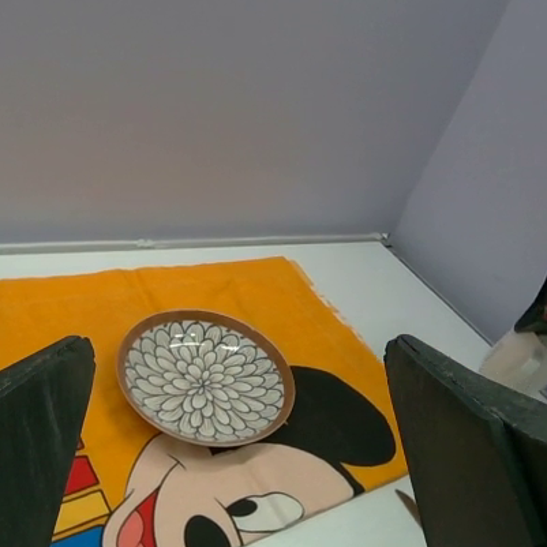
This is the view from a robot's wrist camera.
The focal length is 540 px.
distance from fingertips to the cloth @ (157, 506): 39.8 centimetres
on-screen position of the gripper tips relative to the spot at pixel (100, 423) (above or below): above
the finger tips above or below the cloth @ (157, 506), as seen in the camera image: above
